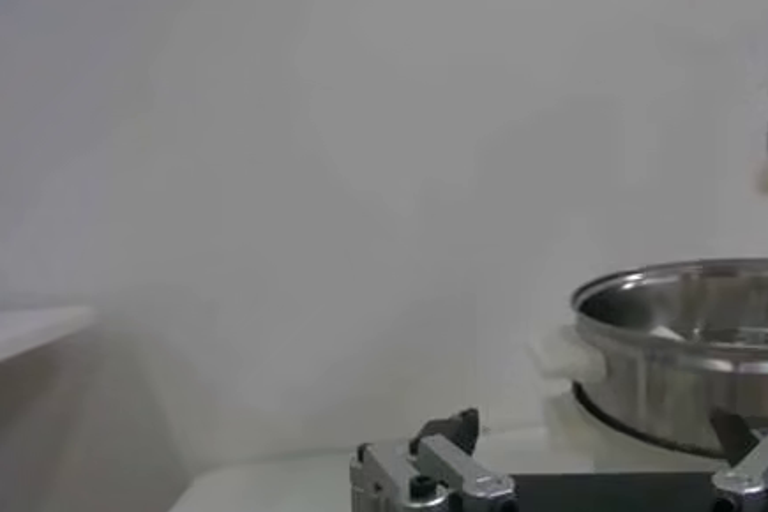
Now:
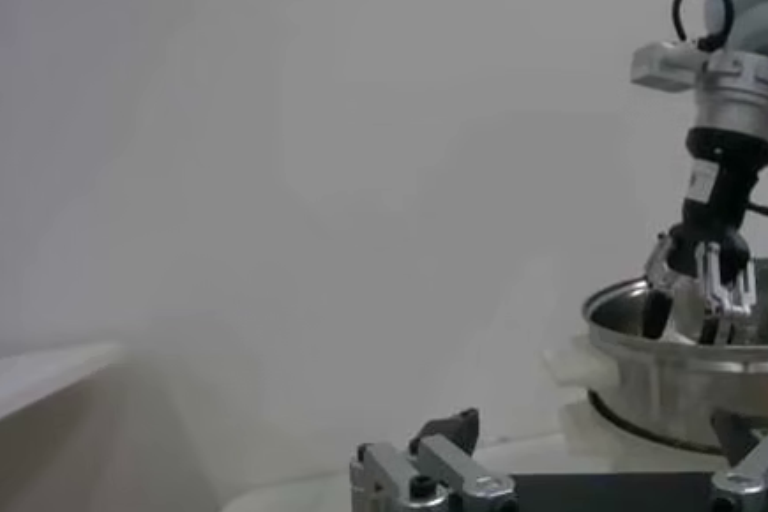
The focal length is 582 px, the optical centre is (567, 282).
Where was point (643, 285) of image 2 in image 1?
[635, 278]
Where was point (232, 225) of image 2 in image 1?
[216, 193]
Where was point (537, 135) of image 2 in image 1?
[536, 119]
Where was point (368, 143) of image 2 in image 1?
[361, 117]
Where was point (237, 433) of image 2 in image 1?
[211, 407]
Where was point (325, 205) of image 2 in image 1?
[314, 179]
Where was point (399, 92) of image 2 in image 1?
[397, 67]
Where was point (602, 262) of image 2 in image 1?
[595, 254]
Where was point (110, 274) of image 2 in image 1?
[86, 236]
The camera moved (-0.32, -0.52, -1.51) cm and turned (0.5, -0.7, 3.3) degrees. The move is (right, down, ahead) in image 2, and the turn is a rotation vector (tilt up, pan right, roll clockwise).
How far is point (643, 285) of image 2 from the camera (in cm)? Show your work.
In image 1: (635, 278)
Lens distortion: small
Corrected for the turn = (635, 278) rotated by (-0.5, 0.7, -3.3) degrees = (642, 279)
Disparity in y = 279 − 285 = -6 px, too small to triangulate
Depth ≈ 56.8 cm
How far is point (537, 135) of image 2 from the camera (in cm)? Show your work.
In image 1: (536, 119)
Lens distortion: small
Corrected for the turn = (536, 119) rotated by (-0.5, 0.7, -3.3) degrees = (534, 126)
Disparity in y = 126 − 135 = -9 px, too small to triangulate
Depth ≈ 69.6 cm
